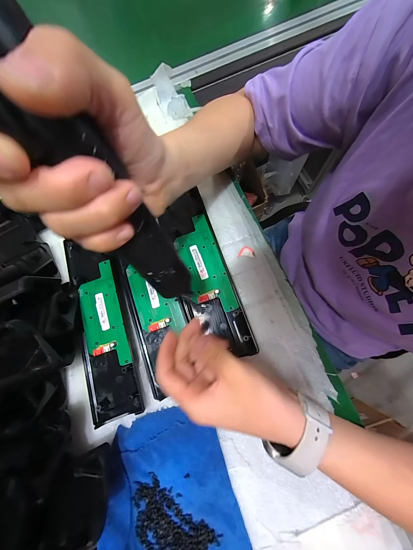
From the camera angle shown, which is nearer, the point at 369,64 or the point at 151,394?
the point at 369,64

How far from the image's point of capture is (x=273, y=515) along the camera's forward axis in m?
0.219

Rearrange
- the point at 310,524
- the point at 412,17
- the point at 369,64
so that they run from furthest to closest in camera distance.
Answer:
the point at 310,524, the point at 369,64, the point at 412,17

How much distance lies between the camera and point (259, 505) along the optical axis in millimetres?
220

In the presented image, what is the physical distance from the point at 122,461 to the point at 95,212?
0.887ft

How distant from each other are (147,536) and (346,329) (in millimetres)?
362

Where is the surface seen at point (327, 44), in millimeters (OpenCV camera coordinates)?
(114, -217, 199)

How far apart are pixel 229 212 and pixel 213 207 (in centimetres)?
2.5

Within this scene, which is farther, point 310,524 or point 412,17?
point 310,524

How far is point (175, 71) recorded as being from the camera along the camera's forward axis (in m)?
0.381

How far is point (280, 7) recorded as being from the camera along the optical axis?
43.0cm

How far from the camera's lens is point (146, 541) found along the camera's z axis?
0.713ft

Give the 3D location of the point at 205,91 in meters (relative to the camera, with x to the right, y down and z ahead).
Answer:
(-0.002, -0.357, 0.409)

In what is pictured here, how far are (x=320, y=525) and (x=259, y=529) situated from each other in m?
0.062

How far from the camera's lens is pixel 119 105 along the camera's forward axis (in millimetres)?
100

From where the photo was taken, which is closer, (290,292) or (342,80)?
(342,80)

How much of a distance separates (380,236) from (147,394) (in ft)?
1.030

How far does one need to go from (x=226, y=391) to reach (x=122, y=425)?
0.164m

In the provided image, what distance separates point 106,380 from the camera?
26.0cm

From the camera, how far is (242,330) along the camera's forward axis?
25.8 cm

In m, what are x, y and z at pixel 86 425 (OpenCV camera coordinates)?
(-0.143, 0.180, 0.252)

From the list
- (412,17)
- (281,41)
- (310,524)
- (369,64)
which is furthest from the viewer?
(281,41)

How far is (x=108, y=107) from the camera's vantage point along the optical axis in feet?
0.323
